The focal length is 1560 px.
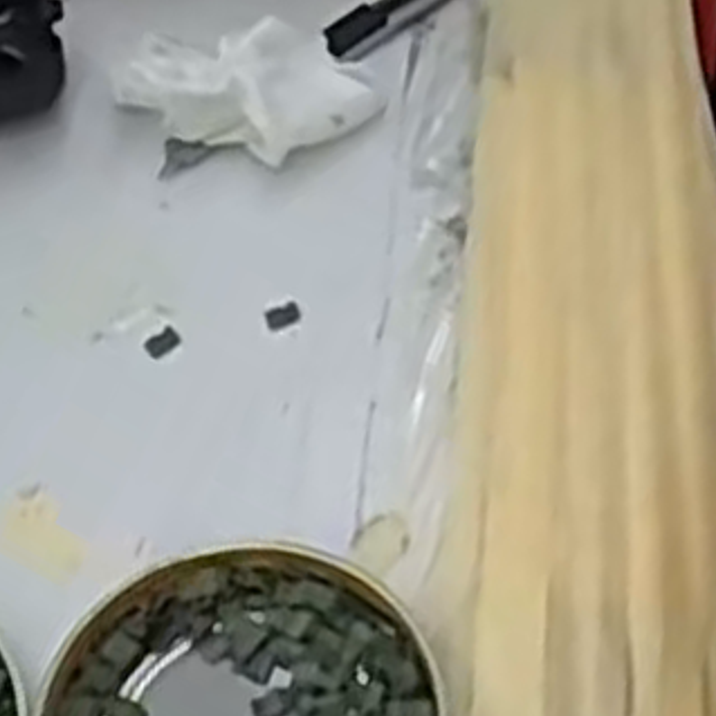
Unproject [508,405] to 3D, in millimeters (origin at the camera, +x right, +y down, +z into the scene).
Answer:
(34, 11, 361)

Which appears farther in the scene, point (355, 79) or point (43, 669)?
point (355, 79)

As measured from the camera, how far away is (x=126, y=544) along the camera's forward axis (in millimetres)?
348

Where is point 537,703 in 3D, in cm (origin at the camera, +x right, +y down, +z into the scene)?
(3.5, 6.7, 31.6)

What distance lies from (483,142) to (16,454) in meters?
0.149

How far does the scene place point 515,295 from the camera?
0.382m

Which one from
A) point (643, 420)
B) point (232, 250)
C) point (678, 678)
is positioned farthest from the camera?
point (232, 250)

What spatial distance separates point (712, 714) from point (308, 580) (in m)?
0.085

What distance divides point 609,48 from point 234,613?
20.2 cm

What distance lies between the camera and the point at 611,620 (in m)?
0.324

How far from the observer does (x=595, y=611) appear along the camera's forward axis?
0.325m

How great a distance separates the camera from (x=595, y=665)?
0.318 metres

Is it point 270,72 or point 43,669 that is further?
point 270,72

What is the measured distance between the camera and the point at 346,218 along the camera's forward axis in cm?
40.6

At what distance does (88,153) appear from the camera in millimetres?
425

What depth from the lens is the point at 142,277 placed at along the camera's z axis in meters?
0.395

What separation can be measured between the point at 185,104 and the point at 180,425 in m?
0.091

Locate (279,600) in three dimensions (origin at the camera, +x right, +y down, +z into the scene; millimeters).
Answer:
(-16, 50, 331)

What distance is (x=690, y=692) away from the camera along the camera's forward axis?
0.317m

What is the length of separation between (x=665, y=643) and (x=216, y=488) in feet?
0.339

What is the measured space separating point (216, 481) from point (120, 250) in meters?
0.077

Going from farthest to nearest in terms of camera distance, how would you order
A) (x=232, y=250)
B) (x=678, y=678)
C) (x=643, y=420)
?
(x=232, y=250)
(x=643, y=420)
(x=678, y=678)
